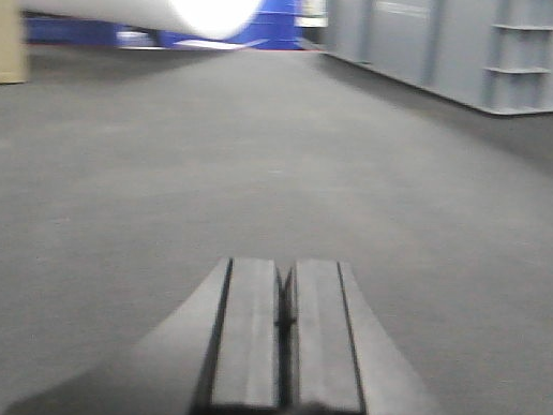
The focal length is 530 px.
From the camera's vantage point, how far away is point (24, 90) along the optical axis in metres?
0.795

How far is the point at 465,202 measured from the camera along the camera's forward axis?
52.0 cm

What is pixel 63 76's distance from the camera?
0.906 m

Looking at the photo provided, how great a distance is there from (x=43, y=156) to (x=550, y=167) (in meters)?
0.565

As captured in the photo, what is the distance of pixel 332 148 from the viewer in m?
0.642

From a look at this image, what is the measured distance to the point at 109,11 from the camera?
40.31 inches

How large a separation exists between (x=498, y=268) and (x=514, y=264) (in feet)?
0.055

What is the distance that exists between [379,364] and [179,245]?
1.125 ft

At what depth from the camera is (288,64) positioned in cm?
113.1

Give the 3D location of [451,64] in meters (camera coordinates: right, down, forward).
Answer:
(0.293, -0.239, 0.881)

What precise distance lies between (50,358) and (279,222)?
217mm

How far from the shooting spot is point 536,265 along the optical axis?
417 mm

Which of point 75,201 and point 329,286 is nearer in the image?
point 329,286

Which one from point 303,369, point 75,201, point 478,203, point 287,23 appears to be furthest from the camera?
point 287,23

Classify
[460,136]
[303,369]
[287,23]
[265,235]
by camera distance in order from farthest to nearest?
[287,23] → [460,136] → [265,235] → [303,369]

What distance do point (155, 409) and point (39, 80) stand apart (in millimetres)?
911

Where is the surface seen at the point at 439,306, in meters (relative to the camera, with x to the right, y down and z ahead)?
(0.109, 0.066, 0.360)

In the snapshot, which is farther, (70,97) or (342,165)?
(70,97)

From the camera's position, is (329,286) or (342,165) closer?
(329,286)

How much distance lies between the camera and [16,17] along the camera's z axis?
80.4 centimetres

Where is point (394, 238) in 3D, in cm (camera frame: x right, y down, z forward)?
(9.9, 2.6, 44.4)

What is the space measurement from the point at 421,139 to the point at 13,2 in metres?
0.627

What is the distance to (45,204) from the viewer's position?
0.459 meters
